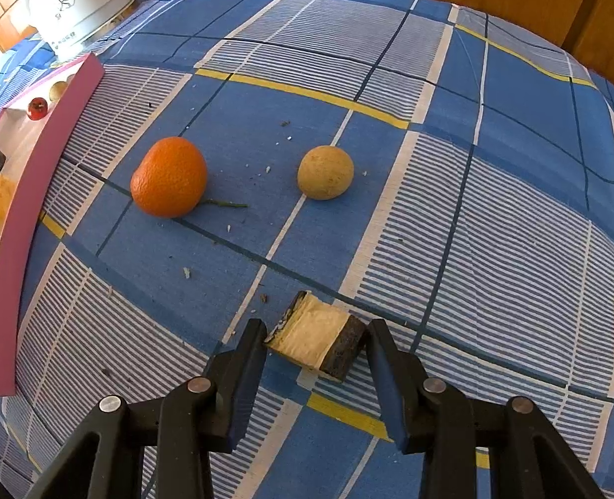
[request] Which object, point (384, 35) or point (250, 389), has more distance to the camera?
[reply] point (384, 35)
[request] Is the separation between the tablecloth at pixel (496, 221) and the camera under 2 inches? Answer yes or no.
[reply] no
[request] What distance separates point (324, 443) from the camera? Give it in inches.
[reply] 4.3 inches
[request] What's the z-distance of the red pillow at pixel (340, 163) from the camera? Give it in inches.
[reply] no red pillow visible
